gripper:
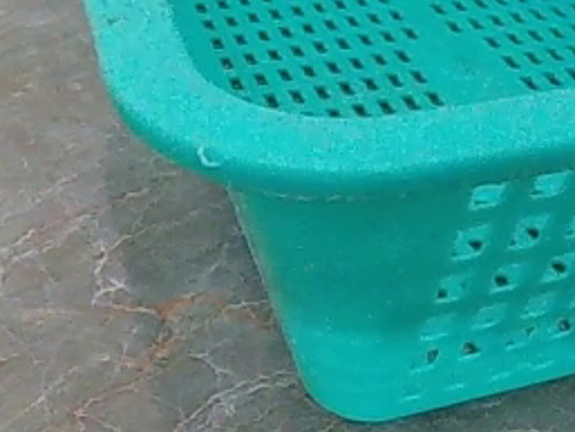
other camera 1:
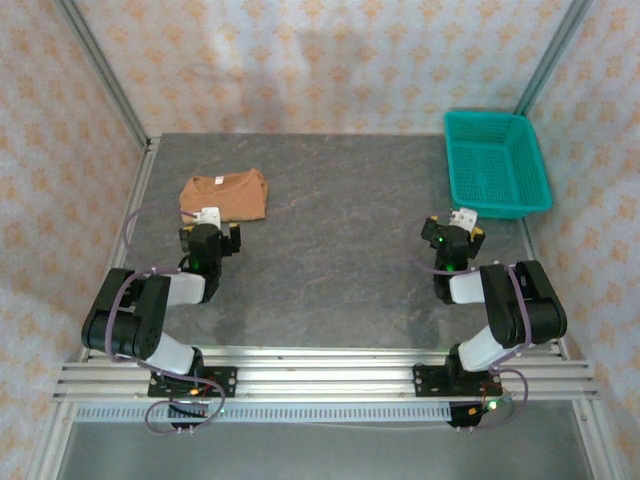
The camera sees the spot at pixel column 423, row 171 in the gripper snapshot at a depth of 10.6 centimeters.
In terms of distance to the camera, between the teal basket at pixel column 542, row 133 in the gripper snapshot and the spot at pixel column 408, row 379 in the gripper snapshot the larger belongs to the spot at pixel column 408, row 379 in the gripper snapshot.
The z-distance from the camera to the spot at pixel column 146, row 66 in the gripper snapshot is 12.3 centimeters.
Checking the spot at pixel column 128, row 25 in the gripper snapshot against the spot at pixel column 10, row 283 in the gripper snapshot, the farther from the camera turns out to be the spot at pixel column 10, row 283 in the gripper snapshot.
